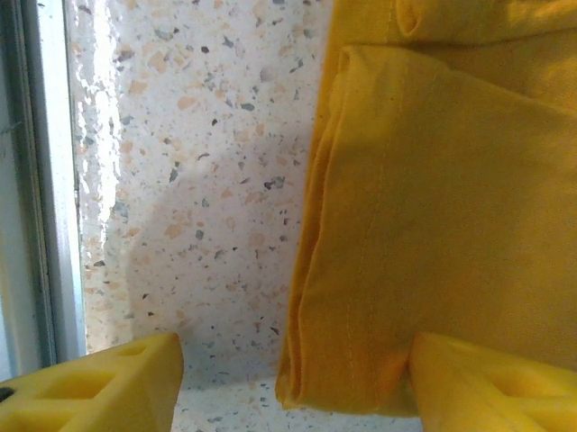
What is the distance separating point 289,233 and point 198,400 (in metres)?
0.059

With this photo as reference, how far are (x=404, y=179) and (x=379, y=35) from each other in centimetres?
3.4

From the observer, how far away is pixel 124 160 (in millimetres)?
81

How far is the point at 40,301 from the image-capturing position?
92mm

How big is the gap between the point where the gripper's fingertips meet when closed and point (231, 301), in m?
0.022

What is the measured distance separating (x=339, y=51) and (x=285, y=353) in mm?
80

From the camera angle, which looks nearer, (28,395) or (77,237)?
(28,395)

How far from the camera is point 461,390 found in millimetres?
66

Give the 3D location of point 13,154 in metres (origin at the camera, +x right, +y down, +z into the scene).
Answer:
(-0.062, -0.015, 0.079)

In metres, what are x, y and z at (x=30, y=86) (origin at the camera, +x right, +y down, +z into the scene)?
(-0.056, -0.029, 0.075)

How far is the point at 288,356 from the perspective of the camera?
100 mm

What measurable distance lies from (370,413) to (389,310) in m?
0.031

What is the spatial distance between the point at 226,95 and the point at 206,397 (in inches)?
3.39

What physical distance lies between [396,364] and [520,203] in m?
0.056

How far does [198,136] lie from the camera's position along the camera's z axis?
82mm

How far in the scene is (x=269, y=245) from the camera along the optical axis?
9.3cm

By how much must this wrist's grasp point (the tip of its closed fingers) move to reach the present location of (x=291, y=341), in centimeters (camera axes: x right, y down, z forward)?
(-0.1, -0.2, 0.2)

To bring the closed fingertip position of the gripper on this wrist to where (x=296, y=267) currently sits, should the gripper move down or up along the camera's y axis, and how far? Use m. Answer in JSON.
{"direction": "up", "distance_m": 0.022}

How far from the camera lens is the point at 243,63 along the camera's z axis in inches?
3.08

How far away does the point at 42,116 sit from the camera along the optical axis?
0.251 ft

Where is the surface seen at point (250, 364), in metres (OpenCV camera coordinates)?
(-0.012, 0.043, 0.104)

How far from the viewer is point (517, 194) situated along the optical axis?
9.5 cm

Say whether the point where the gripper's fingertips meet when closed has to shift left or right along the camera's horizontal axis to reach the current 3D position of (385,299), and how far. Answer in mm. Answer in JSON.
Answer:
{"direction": "right", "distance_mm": 24}

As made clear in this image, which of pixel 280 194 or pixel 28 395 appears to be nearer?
pixel 28 395
